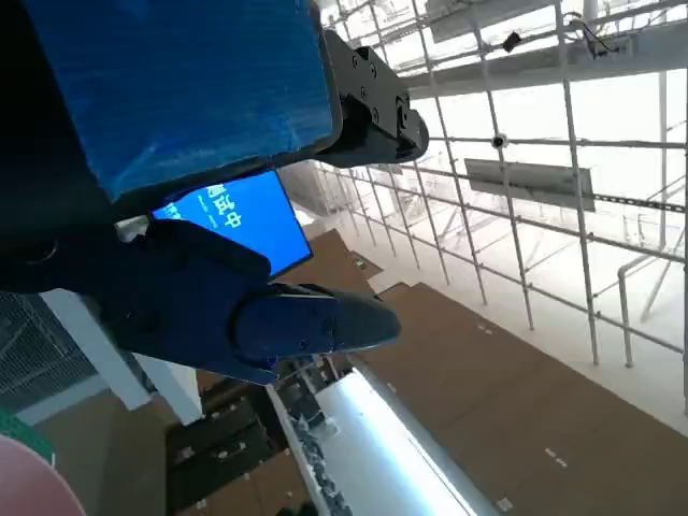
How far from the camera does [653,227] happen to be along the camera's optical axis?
2453mm

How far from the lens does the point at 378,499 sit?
244.7 cm

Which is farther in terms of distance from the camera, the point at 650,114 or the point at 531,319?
the point at 531,319

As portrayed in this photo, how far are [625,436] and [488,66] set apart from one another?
2325 mm

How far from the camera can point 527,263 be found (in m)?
3.49

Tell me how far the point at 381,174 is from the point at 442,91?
1805 mm

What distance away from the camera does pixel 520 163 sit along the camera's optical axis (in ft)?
9.74

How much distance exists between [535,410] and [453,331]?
0.88m

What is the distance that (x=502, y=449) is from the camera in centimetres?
233.7

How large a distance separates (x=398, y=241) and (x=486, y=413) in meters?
2.70

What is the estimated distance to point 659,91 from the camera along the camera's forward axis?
2.06 m

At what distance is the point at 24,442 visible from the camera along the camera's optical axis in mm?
463

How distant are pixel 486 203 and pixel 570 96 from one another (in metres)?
1.32

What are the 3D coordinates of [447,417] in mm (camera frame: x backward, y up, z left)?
(-2594, -968, -649)

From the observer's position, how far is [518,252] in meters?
3.48

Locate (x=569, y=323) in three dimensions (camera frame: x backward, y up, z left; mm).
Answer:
(-3182, -473, -1721)

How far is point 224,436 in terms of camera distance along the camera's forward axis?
273.6 centimetres

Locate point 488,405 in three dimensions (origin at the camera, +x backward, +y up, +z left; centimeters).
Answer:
(-261.0, -90.2, -90.8)

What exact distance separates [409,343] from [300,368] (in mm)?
873
